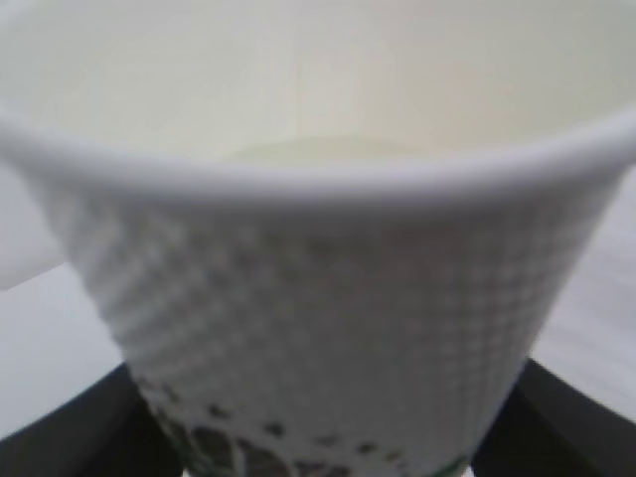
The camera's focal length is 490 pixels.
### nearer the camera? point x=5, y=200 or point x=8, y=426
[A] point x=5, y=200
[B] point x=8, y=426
B

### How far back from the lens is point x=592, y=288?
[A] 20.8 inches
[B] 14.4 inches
B

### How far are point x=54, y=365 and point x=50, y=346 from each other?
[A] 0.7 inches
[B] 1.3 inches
A

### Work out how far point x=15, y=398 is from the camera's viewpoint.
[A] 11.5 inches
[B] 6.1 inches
A

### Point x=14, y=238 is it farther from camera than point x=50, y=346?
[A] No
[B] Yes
B

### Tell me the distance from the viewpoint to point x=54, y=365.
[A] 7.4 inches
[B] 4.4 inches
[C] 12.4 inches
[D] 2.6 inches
C

